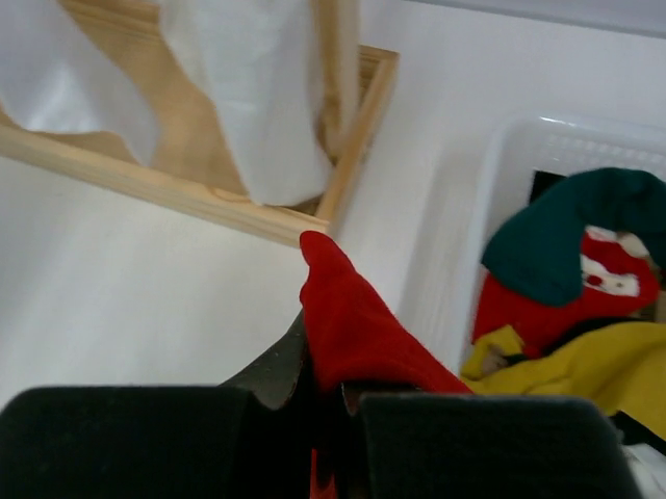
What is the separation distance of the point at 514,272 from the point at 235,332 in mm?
252

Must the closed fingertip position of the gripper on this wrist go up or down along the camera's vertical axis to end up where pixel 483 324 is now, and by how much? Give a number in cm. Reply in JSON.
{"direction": "down", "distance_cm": 3.7}

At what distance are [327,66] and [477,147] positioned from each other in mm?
223

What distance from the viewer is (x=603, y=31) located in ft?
1.687

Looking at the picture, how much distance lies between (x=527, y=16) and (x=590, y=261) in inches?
15.40

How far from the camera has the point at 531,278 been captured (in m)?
0.310

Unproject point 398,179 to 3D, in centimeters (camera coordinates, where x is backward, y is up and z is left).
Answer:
(-44.4, 8.0, -7.1)

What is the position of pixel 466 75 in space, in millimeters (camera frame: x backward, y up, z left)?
(-497, 218, -164)

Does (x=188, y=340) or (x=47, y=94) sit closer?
(x=47, y=94)

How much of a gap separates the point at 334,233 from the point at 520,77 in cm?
31.2

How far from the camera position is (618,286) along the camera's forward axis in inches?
12.56

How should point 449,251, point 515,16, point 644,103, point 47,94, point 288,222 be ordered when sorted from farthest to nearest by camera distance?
point 515,16 → point 644,103 → point 449,251 → point 288,222 → point 47,94

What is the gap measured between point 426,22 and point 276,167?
38.5 centimetres

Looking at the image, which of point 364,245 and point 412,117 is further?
point 412,117

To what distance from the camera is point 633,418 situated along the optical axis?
0.277 meters

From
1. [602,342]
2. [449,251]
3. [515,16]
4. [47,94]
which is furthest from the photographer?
[515,16]

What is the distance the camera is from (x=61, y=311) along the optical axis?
0.406 metres

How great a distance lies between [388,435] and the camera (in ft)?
0.103

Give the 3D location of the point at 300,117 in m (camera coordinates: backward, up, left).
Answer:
(-0.260, 0.086, 0.021)

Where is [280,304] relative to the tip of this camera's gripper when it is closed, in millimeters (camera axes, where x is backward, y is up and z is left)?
(-248, -30, 47)

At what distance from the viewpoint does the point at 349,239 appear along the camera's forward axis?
0.419m

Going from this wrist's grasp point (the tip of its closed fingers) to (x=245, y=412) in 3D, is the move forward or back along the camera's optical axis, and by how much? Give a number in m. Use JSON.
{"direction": "back", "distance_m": 0.114}

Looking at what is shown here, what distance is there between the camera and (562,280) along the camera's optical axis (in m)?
0.314

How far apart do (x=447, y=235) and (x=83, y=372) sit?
0.378 m

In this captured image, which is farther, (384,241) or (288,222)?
(384,241)

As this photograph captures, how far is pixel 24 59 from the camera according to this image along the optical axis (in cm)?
24.3

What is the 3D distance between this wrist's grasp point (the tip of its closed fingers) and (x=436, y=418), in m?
0.118
